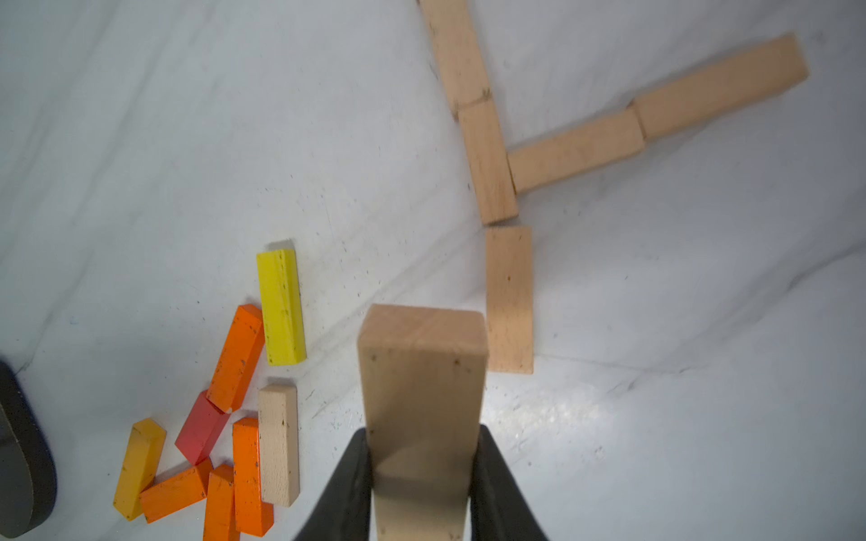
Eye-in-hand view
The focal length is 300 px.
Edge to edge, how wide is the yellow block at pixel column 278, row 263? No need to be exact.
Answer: 33 millimetres
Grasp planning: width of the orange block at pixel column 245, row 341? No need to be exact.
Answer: 32 millimetres
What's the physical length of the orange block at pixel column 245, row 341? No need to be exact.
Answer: 92 millimetres
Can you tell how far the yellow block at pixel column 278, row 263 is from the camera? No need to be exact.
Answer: 249 millimetres
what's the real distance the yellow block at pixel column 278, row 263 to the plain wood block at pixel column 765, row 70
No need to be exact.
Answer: 327 millimetres
